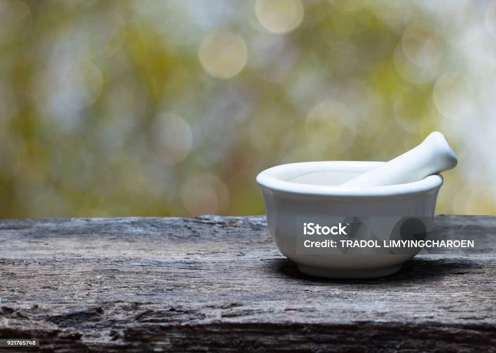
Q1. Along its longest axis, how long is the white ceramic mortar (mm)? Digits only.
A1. 91

